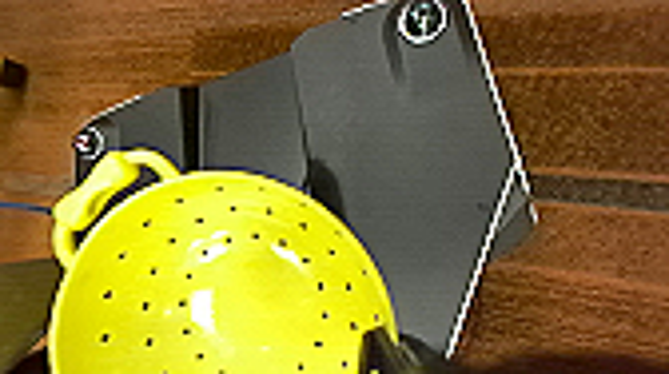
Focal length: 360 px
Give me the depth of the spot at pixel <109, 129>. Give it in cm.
61
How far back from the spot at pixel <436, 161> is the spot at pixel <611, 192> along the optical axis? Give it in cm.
18
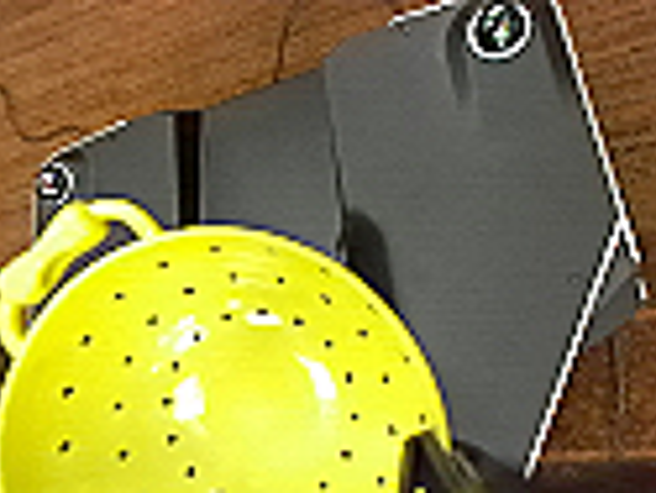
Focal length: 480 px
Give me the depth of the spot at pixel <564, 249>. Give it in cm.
37
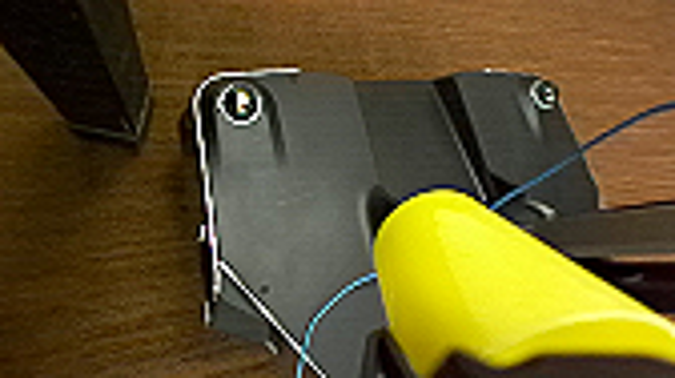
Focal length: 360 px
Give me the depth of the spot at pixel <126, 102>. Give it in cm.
53
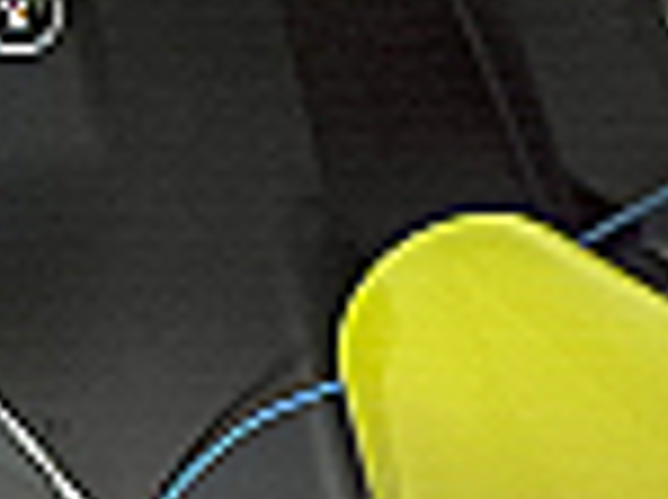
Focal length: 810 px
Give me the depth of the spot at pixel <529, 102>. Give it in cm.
60
